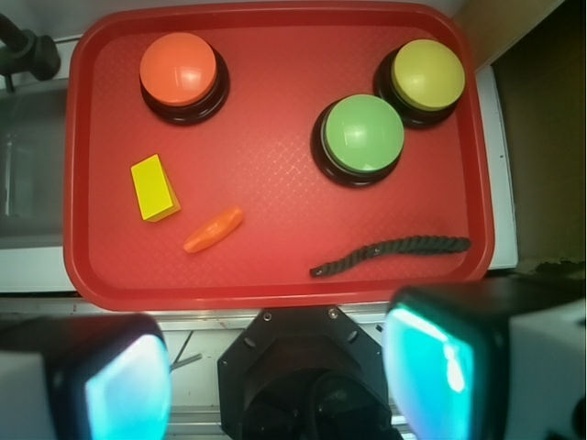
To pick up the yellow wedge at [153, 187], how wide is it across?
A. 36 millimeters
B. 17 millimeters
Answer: A
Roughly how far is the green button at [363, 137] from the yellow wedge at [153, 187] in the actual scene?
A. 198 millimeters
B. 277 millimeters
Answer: A
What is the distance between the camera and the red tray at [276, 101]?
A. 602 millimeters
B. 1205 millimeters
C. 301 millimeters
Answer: C
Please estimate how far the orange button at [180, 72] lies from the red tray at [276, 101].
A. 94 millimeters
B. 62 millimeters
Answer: A
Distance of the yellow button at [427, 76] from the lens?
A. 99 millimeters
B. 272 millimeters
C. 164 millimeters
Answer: B
